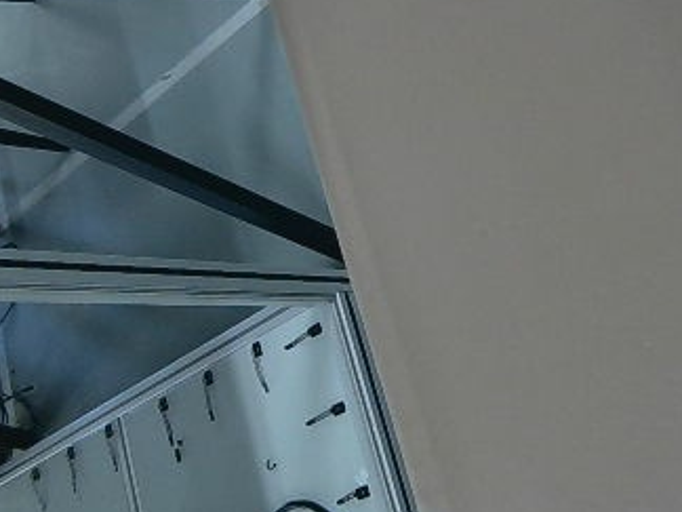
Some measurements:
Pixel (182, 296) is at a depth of 132.2 centimetres.
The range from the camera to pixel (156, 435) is 188.7 centimetres.
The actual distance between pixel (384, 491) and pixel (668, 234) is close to 111.5 centimetres.
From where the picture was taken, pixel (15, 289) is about 115.0 centimetres away.
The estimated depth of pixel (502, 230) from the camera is 51.9 centimetres.
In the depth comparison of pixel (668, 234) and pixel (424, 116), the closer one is pixel (668, 234).
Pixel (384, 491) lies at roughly 150.3 centimetres from the camera.
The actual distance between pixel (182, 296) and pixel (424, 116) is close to 80.8 centimetres.
